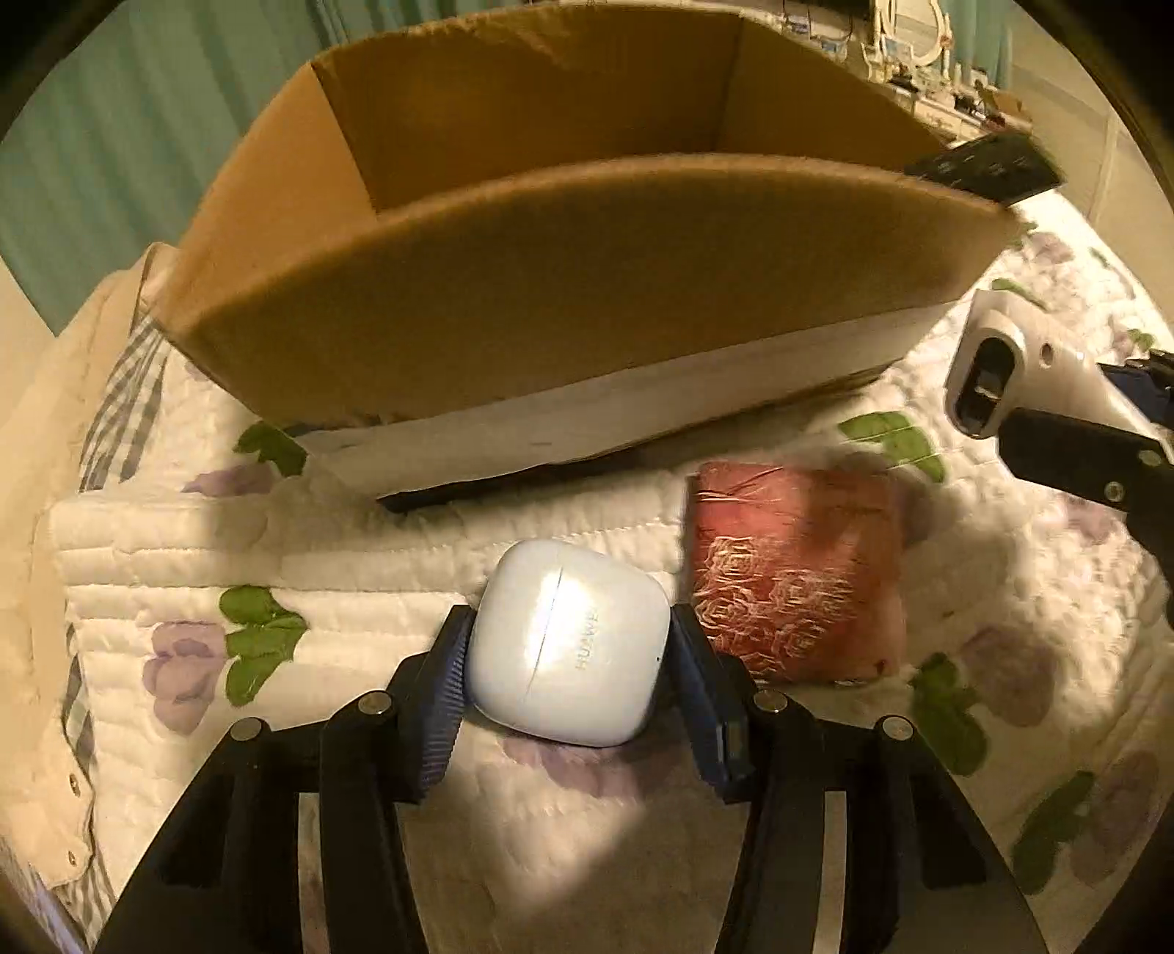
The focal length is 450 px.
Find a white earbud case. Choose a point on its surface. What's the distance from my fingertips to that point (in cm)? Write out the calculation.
Where the fingertips would meet: pixel (569, 619), depth: about 13.1 cm
White earbud case: pixel (569, 643), depth: about 9.4 cm
Ahead = object depth - fingertip depth = 9.4 - 13.1 = -3.7 cm
Right of the fingertips: about 0.0 cm
Down from the fingertips: about -0.4 cm
Total distance = sqrt(ahead^2 + right^2 + down^2) = sqrt((-3.7)^2 + 0.0^2 + (-0.4)^2) = 3.7 cm
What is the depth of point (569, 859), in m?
0.08
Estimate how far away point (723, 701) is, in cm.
7.1
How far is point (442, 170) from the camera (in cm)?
19.8
